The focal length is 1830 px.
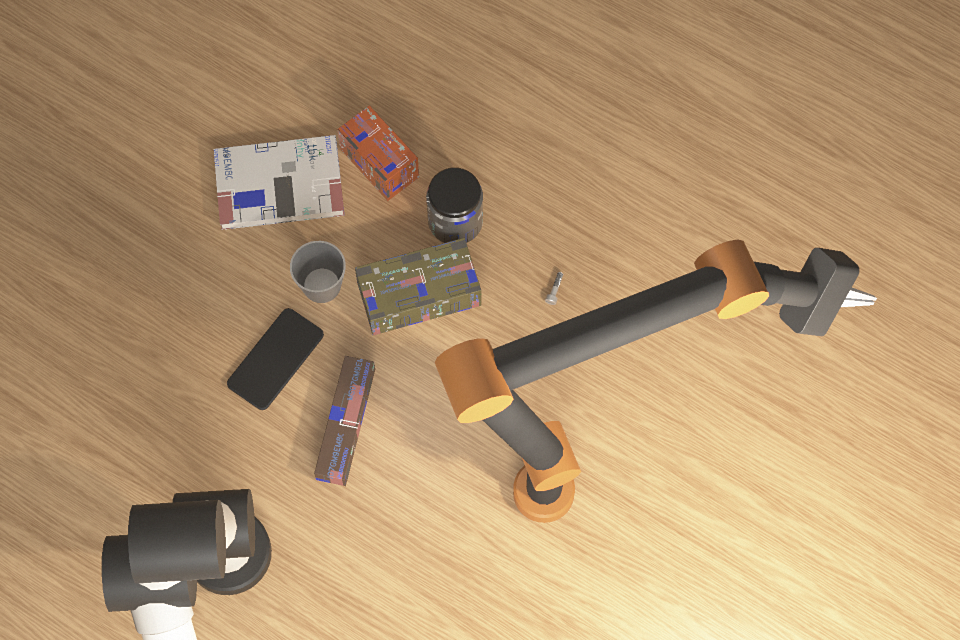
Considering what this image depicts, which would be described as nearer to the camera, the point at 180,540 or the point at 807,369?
the point at 180,540

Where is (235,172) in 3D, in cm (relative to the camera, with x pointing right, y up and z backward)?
(-39.4, 23.8, -295.8)

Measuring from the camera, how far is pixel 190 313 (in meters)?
2.892

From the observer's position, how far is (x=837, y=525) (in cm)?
276.7

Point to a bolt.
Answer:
(552, 295)

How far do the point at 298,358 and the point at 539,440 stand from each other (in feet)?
1.859

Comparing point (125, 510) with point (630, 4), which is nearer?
point (125, 510)

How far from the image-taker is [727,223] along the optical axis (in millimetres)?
2947

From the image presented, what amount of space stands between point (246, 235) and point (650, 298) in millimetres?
900

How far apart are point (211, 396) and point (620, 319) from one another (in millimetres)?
851

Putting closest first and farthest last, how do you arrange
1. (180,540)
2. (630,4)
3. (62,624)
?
(180,540) → (62,624) → (630,4)

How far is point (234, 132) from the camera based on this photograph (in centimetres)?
300.6

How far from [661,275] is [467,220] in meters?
0.326

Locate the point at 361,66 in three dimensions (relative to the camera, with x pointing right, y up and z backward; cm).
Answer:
(-19.7, 42.2, -305.0)

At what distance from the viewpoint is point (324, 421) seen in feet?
9.276

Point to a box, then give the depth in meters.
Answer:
(345, 421), 2.788 meters

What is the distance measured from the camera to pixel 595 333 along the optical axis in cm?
222.2

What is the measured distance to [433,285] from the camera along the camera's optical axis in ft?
9.311

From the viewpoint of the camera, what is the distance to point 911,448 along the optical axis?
2.811m
